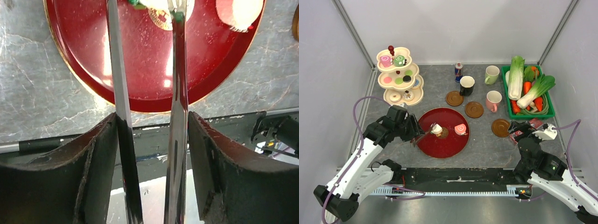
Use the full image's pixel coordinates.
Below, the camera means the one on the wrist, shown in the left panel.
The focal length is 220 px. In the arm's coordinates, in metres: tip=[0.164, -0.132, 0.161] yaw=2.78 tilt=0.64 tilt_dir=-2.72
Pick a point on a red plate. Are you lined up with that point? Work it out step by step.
Red plate: pixel (85, 38)
Where the gripper would land if lowered vertically: (96, 61)
Gap right in the image ≈ -0.010 m
Gap up in the image ≈ 0.028 m
Image right, in the arm's axes = (cos(yaw), sin(yaw)) = (cos(2.78), sin(2.78)) = (-0.935, 0.354)
Image up, in the arm's axes = (-sin(yaw), cos(yaw)) = (-0.354, -0.935)
Move = gap right × image right + gap up × image up = -0.010 × (-0.935, 0.354) + 0.028 × (-0.354, -0.935) = (-0.001, -0.030) m
Goal = tip + move = (0.164, -0.132) + (-0.001, -0.030) = (0.163, -0.162) m
Distance to move = √((-0.001)² + (-0.030)²) = 0.030 m
Lined up (within 0.02 m)? 0.030 ≥ 0.02, so no
